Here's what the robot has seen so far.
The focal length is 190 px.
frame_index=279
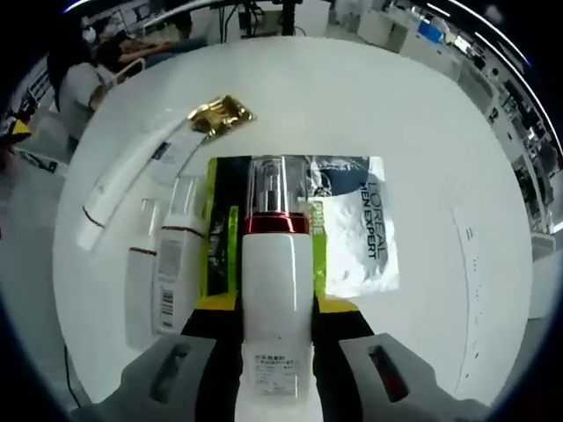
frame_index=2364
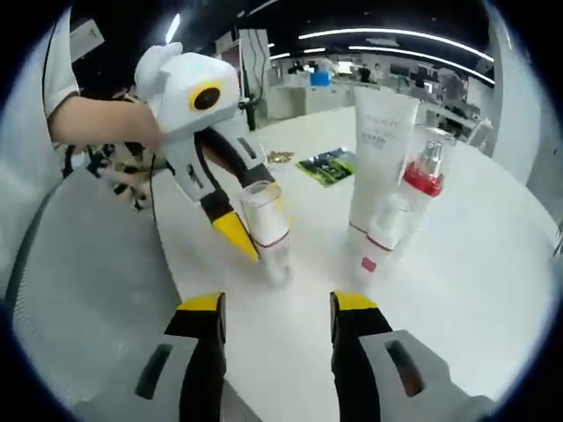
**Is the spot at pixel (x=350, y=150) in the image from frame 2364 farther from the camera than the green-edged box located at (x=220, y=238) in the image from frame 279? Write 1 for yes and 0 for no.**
1

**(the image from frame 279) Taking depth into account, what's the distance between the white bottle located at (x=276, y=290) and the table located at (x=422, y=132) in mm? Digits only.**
272

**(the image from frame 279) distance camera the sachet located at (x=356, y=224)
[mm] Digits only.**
140

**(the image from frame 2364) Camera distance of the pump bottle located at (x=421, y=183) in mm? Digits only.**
116

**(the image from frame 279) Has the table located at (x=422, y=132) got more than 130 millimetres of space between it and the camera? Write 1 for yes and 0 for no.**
1

